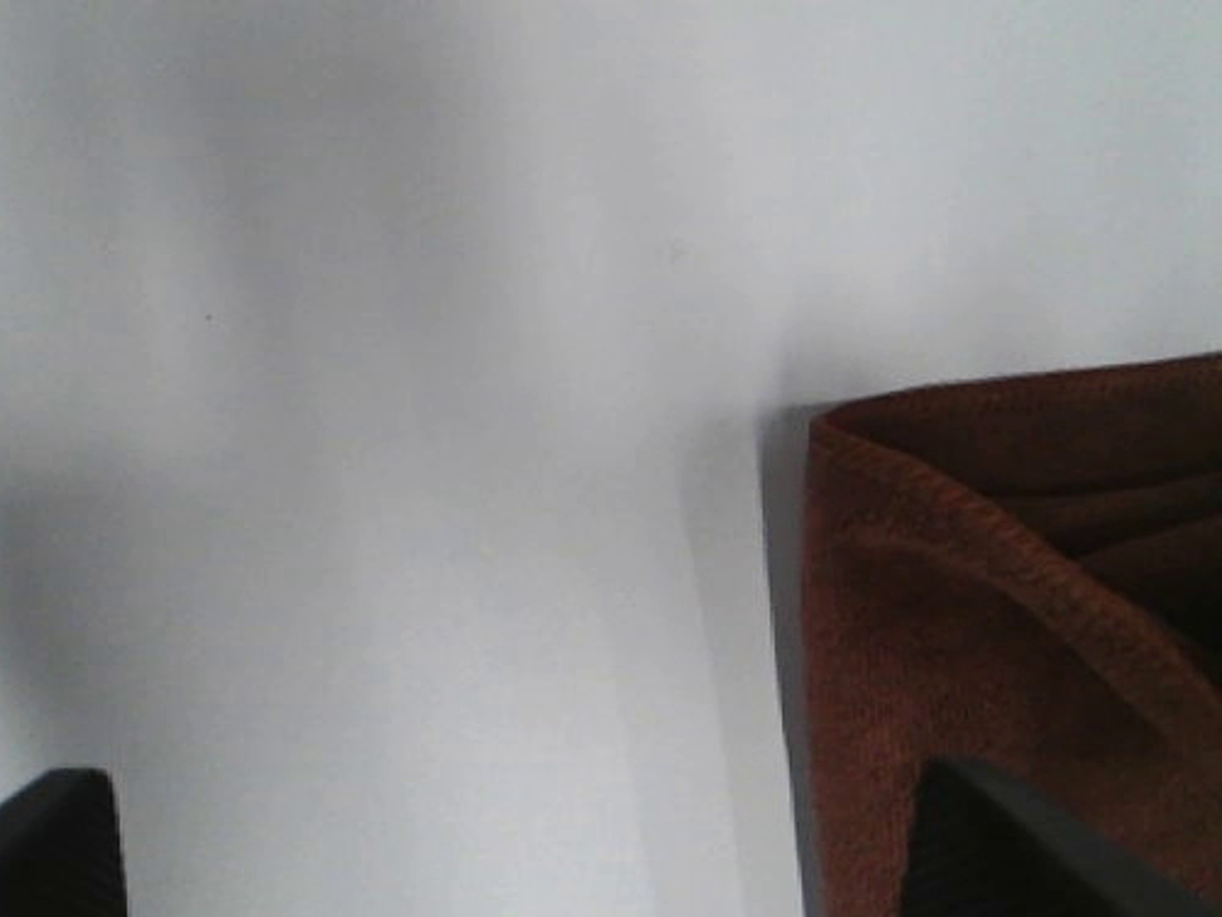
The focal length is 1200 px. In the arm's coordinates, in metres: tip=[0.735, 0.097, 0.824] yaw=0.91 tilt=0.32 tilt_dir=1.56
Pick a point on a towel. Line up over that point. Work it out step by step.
Towel: at (1052, 568)
Where the gripper would land: (363, 623)
Gap right in the image ≈ 0.122 m
Gap up in the image ≈ 0.011 m
Image right, in the arm's axes = (cos(yaw), sin(yaw)) = (cos(0.91), sin(0.91)) = (0.614, 0.790)
Image up, in the arm's axes = (-sin(yaw), cos(yaw)) = (-0.790, 0.614)
Move = gap right × image right + gap up × image up = 0.122 × (0.614, 0.790) + 0.011 × (-0.790, 0.614) = (0.066, 0.103) m
Goal = tip + move = (0.735, 0.097) + (0.066, 0.103) = (0.801, 0.200) m
Length of the move = √(0.066² + 0.103²) = 0.122 m
Lined up before moving (within 0.02 m)? 0.122 ≥ 0.02, so no
